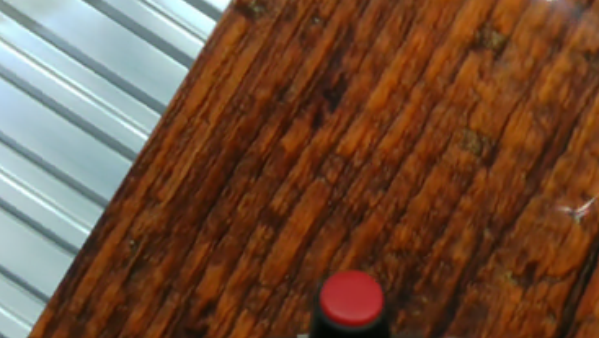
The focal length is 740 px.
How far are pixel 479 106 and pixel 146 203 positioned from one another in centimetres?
25.5

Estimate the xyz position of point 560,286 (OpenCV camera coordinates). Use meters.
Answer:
(0.193, 0.087, 0.536)

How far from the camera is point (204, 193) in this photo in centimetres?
54.7

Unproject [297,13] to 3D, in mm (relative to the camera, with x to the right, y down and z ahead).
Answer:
(-1, -115, 545)

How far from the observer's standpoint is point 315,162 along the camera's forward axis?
544 mm

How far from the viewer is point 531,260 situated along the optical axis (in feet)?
1.762

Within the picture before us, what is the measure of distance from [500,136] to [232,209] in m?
0.205

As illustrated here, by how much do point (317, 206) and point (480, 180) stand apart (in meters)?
0.123

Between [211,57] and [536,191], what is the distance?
0.260m

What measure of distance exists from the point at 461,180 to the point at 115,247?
25.8cm

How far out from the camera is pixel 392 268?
0.541 metres

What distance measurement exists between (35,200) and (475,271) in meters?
0.327

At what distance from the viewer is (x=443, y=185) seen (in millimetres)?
540

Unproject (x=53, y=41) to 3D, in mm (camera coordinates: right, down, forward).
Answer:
(-180, -94, 555)

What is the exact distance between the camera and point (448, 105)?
21.26 inches

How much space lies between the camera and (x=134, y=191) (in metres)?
0.549

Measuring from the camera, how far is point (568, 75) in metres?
0.536

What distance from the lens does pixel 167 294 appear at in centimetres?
54.7
